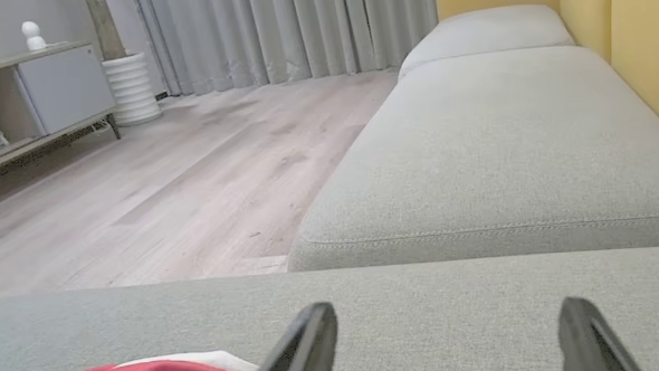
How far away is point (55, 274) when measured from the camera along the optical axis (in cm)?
168.7

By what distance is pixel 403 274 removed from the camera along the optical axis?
1.609ft

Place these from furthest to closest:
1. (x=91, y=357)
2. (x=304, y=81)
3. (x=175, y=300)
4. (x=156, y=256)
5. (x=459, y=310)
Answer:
1. (x=304, y=81)
2. (x=156, y=256)
3. (x=175, y=300)
4. (x=91, y=357)
5. (x=459, y=310)

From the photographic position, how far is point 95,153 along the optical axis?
3.027m

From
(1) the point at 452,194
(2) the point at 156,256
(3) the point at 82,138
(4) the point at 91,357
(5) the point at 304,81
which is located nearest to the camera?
(4) the point at 91,357

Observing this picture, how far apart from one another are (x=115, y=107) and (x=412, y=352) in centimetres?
312.4

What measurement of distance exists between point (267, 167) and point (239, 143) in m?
0.461

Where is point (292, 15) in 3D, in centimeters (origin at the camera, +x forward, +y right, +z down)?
(386.9, -21.4, -107.7)

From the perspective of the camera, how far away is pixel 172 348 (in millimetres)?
451

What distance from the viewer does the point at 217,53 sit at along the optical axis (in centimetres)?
407.6

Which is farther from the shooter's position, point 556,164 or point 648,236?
point 556,164

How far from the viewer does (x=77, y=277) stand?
1632 mm

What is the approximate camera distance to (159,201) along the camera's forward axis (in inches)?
82.48

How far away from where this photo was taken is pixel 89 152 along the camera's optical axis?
10.160ft

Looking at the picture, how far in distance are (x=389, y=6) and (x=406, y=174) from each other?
10.279 ft

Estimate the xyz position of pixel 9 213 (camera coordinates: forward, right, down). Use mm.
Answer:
(2375, -1208, 125)

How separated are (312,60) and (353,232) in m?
3.353

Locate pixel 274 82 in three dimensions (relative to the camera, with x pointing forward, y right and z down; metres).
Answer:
(4.046, -0.350, -0.684)

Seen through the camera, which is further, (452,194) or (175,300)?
(452,194)

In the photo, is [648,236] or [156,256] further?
[156,256]

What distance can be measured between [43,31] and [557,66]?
2.888m

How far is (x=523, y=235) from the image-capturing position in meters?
0.613

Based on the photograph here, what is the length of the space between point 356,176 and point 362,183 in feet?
0.119
